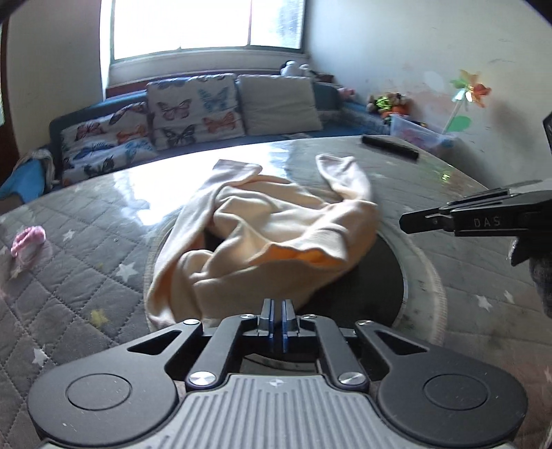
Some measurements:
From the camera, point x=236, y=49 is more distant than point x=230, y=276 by 1879 millimetres.
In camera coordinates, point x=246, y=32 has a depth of 2017 millimetres.
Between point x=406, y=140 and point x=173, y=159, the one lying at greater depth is point x=406, y=140.
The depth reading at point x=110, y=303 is 197 millimetres.
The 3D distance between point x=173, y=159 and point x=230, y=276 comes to 380 millimetres.
